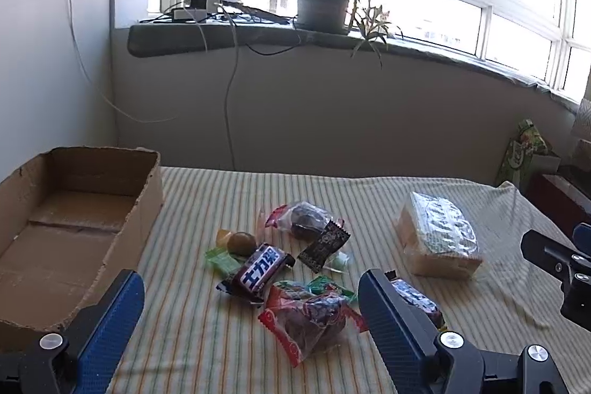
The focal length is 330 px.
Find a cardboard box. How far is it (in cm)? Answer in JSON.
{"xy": [44, 246], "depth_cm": 29.5}
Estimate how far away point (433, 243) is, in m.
0.293
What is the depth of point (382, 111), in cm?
77.2
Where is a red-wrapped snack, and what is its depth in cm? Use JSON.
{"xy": [309, 326], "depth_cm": 22.0}
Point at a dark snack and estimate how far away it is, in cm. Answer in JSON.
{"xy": [333, 236], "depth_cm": 31.7}
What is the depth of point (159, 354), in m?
0.213
